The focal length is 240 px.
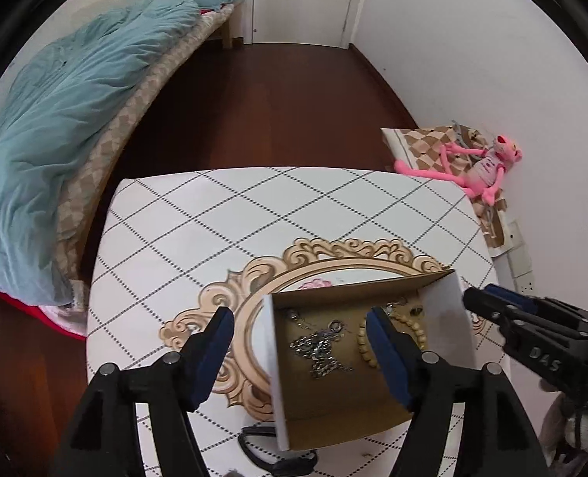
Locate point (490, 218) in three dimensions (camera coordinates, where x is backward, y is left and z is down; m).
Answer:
(-0.600, -0.662, -0.076)

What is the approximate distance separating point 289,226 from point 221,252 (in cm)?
8.2

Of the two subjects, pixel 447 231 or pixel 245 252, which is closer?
pixel 245 252

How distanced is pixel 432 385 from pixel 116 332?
0.29 m

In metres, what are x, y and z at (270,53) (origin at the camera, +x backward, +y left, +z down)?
(-1.470, 0.195, -1.477)

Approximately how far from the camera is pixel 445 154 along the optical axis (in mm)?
666

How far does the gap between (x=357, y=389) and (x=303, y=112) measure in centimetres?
120.1

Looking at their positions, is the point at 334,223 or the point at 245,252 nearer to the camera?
the point at 245,252

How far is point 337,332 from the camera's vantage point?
0.729 ft

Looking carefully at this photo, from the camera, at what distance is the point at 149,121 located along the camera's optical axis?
100.0 centimetres

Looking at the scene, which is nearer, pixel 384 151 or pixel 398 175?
pixel 398 175

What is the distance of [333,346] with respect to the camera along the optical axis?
0.22 meters

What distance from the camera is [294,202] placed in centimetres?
28.7

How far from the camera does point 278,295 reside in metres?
0.17

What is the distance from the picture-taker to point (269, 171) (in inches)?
12.03

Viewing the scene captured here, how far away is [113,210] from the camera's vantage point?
0.26 m

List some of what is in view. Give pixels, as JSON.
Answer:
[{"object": "chains", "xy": [320, 348]}]

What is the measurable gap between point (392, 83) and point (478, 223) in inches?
52.43
